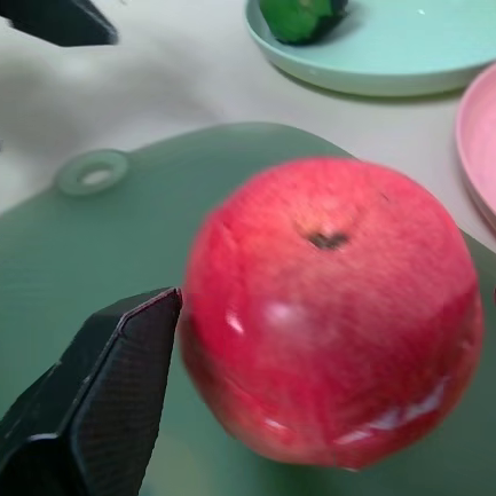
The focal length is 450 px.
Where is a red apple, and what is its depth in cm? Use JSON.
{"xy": [331, 332], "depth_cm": 7.7}
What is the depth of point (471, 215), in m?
0.20
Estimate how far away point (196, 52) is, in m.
0.30
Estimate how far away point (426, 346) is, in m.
0.08
